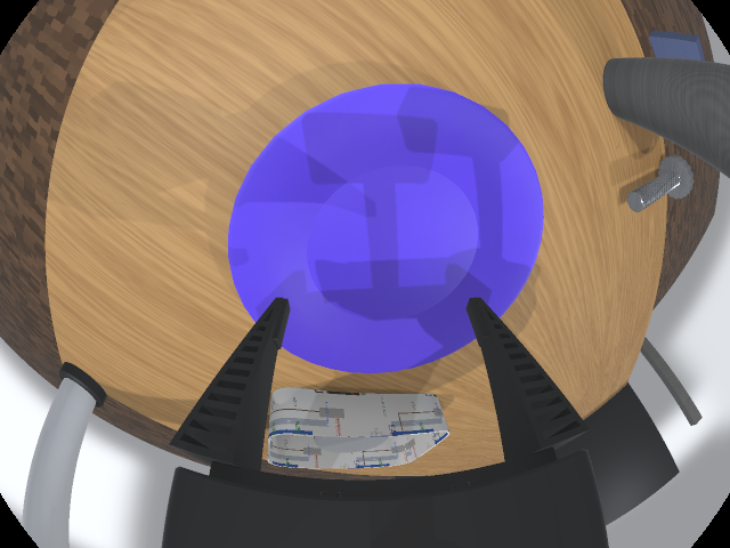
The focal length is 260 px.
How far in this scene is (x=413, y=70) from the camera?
0.106m

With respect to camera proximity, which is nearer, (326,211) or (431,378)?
(326,211)

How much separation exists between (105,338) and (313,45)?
0.313m

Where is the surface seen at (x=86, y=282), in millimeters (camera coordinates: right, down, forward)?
(-242, 7, 138)

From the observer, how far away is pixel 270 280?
0.490ft

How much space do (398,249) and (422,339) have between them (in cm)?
8.1

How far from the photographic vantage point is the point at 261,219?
4.95 inches

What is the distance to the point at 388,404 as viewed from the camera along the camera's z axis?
0.254 m

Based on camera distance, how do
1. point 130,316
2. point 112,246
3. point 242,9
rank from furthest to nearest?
point 130,316, point 112,246, point 242,9

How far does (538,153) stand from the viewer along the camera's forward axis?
5.40 inches

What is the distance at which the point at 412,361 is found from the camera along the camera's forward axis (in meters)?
0.203

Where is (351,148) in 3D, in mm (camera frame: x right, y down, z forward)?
(-6, -60, 118)

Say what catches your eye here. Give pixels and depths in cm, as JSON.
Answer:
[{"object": "tray", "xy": [351, 421], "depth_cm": 22.6}, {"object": "bolt", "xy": [648, 192], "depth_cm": 12.9}, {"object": "plate", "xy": [386, 226], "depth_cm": 15.1}]

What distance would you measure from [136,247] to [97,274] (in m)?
0.064

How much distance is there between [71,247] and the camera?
0.118 meters

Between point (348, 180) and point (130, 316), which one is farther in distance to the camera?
point (130, 316)

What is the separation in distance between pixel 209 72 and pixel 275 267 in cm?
11.7

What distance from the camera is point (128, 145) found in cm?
9.8
